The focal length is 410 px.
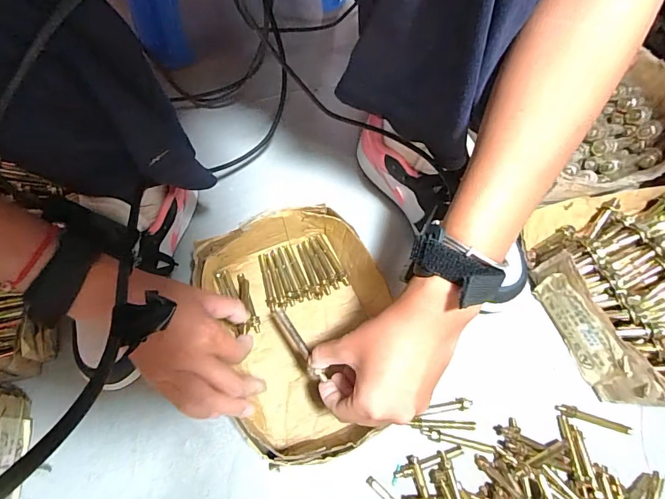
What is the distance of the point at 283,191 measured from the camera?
516mm

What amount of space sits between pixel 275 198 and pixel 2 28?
1.145ft

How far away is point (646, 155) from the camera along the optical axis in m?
0.508

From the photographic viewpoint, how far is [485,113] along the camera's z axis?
28.1 cm

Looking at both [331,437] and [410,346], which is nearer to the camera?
[410,346]

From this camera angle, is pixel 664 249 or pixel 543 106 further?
pixel 664 249

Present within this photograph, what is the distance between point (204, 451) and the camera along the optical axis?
38.6cm

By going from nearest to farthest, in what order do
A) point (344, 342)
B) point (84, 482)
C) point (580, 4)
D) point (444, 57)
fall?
point (580, 4), point (444, 57), point (344, 342), point (84, 482)

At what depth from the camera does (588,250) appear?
17.60 inches

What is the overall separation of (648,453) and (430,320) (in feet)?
1.010

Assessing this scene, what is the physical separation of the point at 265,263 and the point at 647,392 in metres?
0.373

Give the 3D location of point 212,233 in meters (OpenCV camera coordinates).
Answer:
(-0.145, -0.019, 0.480)

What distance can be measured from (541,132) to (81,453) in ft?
1.530

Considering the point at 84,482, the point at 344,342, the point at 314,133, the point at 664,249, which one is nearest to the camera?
the point at 344,342

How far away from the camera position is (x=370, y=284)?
417mm

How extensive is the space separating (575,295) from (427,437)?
196 millimetres

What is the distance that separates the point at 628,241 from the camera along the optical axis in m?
0.460

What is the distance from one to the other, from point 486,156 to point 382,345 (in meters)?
0.142

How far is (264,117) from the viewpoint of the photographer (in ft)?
1.783

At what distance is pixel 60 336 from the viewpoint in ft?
1.361

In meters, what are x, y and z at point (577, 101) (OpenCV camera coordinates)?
(0.137, -0.083, 0.247)

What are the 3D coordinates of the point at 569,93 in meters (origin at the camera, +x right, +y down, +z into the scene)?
(0.131, -0.087, 0.245)

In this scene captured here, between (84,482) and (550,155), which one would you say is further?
(84,482)
